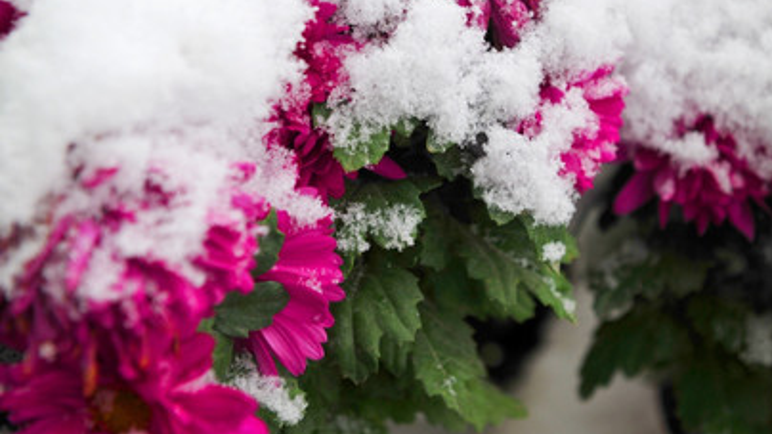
How far does the camera sit from the chrysanthemum bloom at column 312, row 92?
[A] 0.317 metres
[B] 0.959 metres
[C] 0.663 metres
[D] 0.458 metres
=> A
Depth of the flower cluster at column 707, row 180 from the viewer?
[A] 0.190 metres
[B] 0.387 metres
[C] 0.786 metres
[D] 0.094 metres
=> B
How distant is the flower cluster at column 707, row 180 from the green leaf at column 375, row 316?
[A] 0.079 metres
[B] 0.112 metres
=> B
Estimate the physical length of the chrysanthemum bloom at column 312, row 92 from the picture.
[A] 0.047 metres
[B] 0.101 metres
=> A
